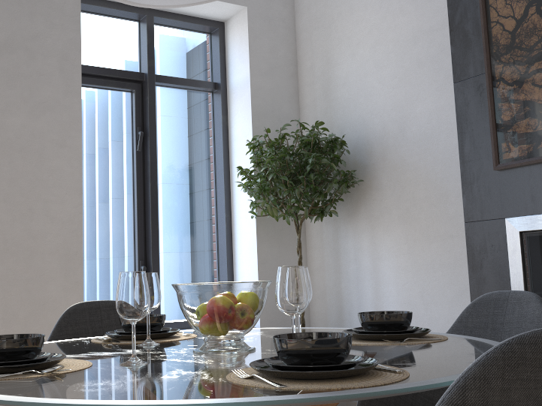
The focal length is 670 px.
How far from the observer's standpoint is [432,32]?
4115mm

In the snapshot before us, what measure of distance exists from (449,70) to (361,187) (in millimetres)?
1012

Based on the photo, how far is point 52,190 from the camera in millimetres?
4045

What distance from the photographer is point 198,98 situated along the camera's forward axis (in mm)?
5244

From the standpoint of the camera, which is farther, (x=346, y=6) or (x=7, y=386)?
(x=346, y=6)

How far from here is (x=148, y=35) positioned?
4.92 metres

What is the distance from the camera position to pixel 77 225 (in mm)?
4111

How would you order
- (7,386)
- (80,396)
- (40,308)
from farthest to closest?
1. (40,308)
2. (7,386)
3. (80,396)

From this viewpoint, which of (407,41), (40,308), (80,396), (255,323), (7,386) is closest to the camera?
(80,396)

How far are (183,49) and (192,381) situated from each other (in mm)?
4263

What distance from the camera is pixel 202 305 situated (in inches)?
67.5

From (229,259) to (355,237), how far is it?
103 cm

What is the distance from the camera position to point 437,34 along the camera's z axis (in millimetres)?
4086

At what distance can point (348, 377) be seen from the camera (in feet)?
4.23

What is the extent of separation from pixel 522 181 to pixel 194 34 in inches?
119

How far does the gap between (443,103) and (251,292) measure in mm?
2669

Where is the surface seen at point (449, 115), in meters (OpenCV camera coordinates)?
(1.05, -0.52, 3.99)

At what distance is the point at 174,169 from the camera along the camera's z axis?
5.06 m

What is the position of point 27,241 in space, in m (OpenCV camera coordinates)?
(-1.46, 0.23, 3.92)

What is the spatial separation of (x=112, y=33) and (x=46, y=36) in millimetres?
824

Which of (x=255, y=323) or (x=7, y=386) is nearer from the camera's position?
(x=7, y=386)

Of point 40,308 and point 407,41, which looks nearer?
point 40,308

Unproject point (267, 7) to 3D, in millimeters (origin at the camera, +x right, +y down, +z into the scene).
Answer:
(-24, -1519, 5152)
